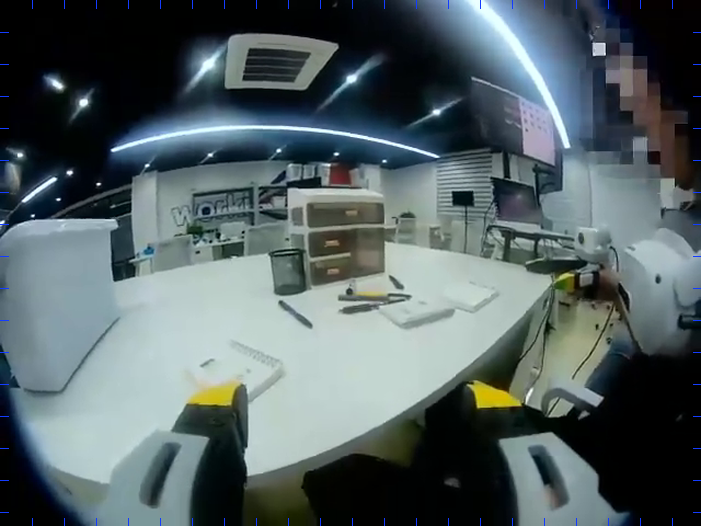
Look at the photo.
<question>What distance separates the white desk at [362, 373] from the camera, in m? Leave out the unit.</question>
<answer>0.25</answer>
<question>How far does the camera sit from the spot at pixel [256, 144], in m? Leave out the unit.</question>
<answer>3.94</answer>
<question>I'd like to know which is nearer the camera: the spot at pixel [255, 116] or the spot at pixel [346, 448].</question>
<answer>spot at pixel [346, 448]</answer>
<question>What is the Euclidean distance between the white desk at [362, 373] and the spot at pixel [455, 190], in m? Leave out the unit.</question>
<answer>5.41</answer>
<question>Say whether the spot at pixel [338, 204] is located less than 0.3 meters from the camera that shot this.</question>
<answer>no</answer>
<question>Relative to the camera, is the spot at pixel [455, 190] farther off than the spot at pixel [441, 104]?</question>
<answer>yes</answer>
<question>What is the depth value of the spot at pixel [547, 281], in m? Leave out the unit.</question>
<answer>0.55</answer>
